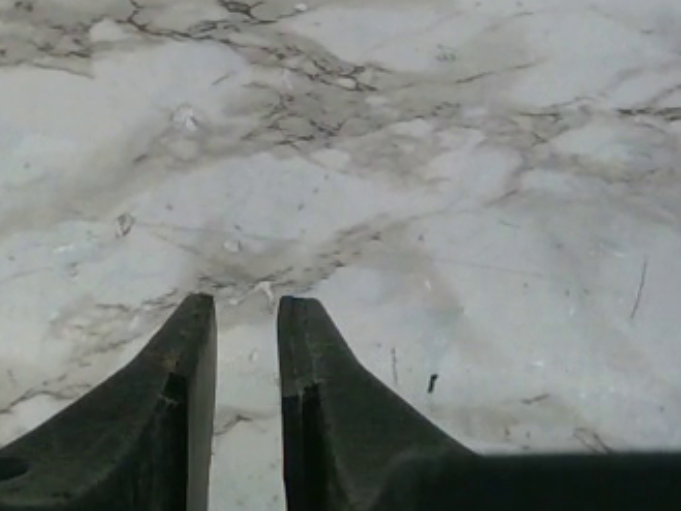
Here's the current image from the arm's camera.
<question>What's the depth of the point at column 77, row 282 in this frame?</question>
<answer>Around 29 centimeters.</answer>
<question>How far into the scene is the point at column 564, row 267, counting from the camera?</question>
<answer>Around 27 centimeters.</answer>
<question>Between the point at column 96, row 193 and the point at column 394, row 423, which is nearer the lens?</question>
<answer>The point at column 394, row 423.</answer>
